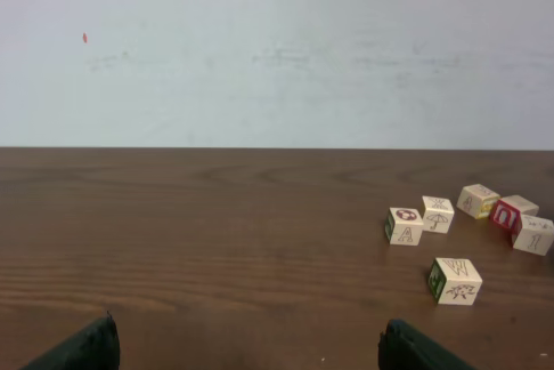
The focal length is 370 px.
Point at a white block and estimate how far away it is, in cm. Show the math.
Position in the image: (438, 215)
Endpoints: (438, 198), (438, 232)
Apparent span = 232 - 198 = 34 px
True span: about 3.9 cm
Distance from the camera = focal length * true span / apparent span = 370 * 3.9 / 34 = 42.4 cm
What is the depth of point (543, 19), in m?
0.53
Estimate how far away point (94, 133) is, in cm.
60.0
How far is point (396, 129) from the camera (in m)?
0.61
